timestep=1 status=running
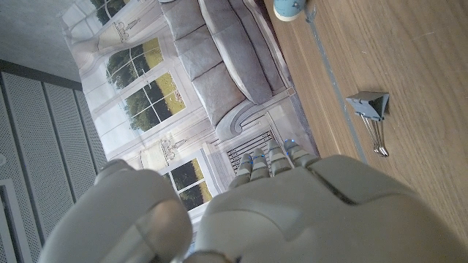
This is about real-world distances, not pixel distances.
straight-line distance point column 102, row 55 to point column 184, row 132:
20.5 in
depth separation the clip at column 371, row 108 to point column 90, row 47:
22.4 in
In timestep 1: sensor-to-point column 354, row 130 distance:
12.7 in
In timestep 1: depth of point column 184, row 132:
27.8 in
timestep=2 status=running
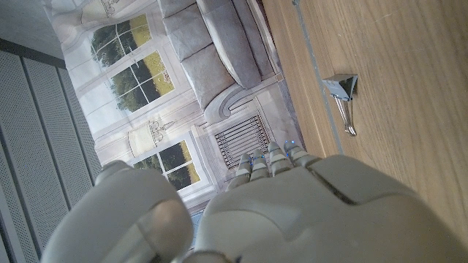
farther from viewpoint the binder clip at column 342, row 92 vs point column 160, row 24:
Point column 160, row 24
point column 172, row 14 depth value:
27.0 in
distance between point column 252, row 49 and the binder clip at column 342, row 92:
18.8 in
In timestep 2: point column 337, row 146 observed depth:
14.1 in
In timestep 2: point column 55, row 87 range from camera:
52.9 in
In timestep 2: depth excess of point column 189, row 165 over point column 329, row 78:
16.5 in
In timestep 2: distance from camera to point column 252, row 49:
25.4 in
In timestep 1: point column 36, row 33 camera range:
40.7 in
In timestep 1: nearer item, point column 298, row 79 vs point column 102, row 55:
Point column 298, row 79
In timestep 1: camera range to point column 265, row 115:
25.3 in
